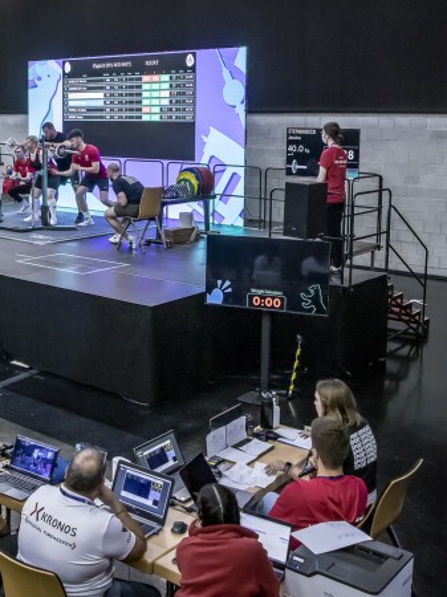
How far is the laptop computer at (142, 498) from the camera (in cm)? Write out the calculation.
Opposite edges: (111, 487), (168, 509)
Actual size ≈ 29.9 cm
Size in the image = sqrt((168 - 111)^2 + (509 - 487)^2) = 61 px
Focal length ≈ 870 px
Depth = focal length * actual size / size in the image = 870 * 29.9 / 61 = 426.4 cm
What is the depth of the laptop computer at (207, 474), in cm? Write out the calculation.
Opposite edges: (187, 461), (242, 506)
Actual size ≈ 35.0 cm
Size in the image = sqrt((242 - 187)^2 + (506 - 461)^2) = 71 px
Depth = focal length * actual size / size in the image = 870 * 35.0 / 71 = 428.9 cm
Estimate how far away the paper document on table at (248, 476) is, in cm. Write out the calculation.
Opposite edges: (222, 476), (275, 476)
Actual size ≈ 28.4 cm
Size in the image = 275 - 222 = 53 px
Depth = focal length * actual size / size in the image = 870 * 28.4 / 53 = 466.2 cm
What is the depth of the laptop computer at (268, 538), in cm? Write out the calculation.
Opposite edges: (241, 512), (284, 571)
Actual size ≈ 32.4 cm
Size in the image = sqrt((284 - 241)^2 + (571 - 512)^2) = 73 px
Depth = focal length * actual size / size in the image = 870 * 32.4 / 73 = 386.1 cm
